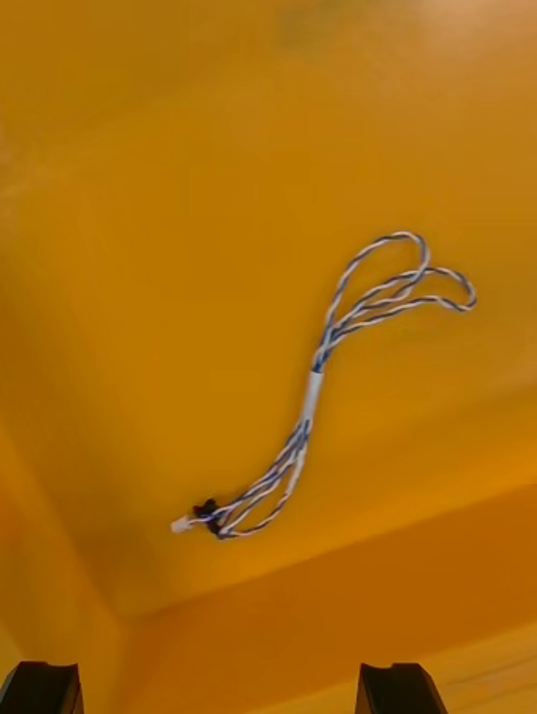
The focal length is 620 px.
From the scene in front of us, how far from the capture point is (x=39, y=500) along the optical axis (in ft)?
0.808

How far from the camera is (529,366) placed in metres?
0.255

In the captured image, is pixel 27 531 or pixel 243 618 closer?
pixel 27 531

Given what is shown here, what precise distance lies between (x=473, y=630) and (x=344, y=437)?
0.086 meters

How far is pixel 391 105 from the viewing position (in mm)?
216

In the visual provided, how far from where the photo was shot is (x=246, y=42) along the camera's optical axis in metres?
0.205

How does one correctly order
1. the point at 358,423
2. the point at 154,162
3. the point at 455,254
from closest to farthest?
1. the point at 154,162
2. the point at 455,254
3. the point at 358,423

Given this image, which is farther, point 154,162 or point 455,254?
point 455,254

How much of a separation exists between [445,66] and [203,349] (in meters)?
0.129

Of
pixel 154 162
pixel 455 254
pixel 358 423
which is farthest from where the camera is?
pixel 358 423

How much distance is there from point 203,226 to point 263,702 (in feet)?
0.580

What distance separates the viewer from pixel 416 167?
0.224 metres

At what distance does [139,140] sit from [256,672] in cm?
20.3

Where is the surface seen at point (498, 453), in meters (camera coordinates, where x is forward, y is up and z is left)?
(0.267, -0.041, -0.098)

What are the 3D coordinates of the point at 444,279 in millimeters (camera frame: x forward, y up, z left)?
(238, 29, -66)

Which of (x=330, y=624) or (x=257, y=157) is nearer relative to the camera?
(x=257, y=157)

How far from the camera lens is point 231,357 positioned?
0.790ft

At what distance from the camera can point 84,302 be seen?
0.747 ft

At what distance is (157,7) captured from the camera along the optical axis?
7.83 inches

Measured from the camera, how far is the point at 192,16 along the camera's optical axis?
0.201 m

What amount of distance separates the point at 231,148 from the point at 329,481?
14.0 centimetres

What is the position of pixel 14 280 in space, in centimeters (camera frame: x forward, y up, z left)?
(22.3, 2.8, 9.4)

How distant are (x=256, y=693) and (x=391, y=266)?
0.169m
